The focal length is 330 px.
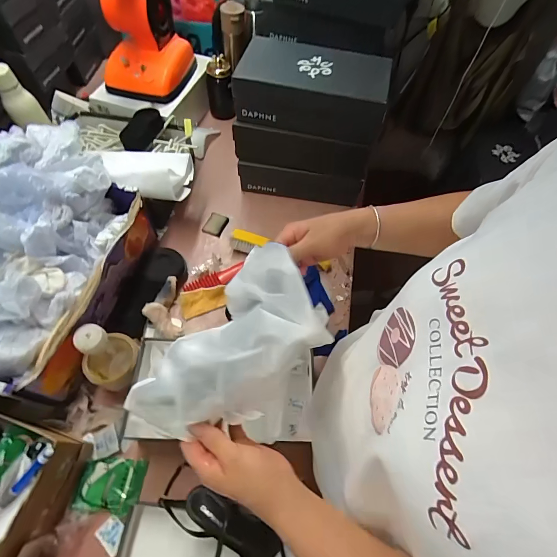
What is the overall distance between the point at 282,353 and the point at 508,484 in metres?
0.20

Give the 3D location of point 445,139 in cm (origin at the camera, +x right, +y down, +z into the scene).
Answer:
(53.8, -44.7, 106.8)

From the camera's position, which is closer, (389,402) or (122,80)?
(389,402)

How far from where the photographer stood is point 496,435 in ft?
0.63

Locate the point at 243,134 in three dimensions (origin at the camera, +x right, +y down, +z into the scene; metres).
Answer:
(-0.076, -0.315, 0.723)

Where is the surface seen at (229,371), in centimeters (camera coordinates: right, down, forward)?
(-5.1, 9.6, 34.4)

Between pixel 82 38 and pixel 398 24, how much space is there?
0.88m

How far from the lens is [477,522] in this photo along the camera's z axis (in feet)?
0.60

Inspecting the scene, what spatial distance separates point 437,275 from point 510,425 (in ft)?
0.43

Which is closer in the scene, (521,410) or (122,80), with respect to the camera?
(521,410)

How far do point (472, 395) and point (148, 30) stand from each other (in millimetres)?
947

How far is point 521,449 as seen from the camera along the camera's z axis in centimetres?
17.8

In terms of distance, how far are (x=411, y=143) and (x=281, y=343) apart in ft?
3.61

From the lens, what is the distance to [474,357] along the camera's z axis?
22.5cm

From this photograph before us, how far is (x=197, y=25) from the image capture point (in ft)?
3.14

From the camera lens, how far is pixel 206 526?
1.554 ft

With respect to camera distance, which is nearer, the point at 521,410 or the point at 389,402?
the point at 521,410

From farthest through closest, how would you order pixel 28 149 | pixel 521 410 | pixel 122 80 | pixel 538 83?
pixel 538 83 → pixel 122 80 → pixel 28 149 → pixel 521 410

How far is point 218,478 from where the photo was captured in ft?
1.07

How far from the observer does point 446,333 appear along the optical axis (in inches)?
10.00

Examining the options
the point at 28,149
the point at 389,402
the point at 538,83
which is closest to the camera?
the point at 389,402

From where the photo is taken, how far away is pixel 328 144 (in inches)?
27.95

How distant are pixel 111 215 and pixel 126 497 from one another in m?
0.50
